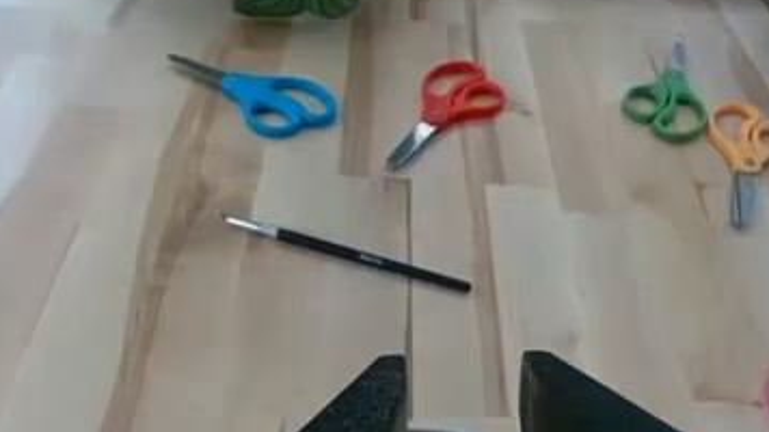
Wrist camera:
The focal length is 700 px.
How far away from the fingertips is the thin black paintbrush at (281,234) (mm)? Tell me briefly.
Approximately 273 mm.

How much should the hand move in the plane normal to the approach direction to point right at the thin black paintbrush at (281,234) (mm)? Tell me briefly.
Move 74 mm to the left and 59 mm down.

